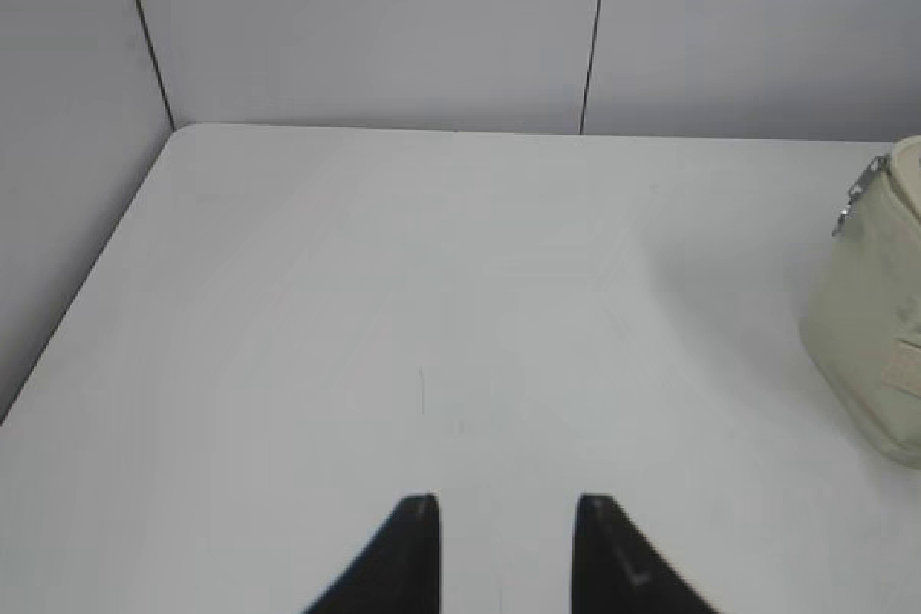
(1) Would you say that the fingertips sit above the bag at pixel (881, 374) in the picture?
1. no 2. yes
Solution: 1.
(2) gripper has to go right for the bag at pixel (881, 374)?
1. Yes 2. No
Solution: 1.
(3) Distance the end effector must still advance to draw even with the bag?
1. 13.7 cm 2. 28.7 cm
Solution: 2.
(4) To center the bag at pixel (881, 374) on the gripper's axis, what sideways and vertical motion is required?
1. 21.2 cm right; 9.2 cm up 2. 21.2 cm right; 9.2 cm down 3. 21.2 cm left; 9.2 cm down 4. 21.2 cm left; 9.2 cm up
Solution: 2.
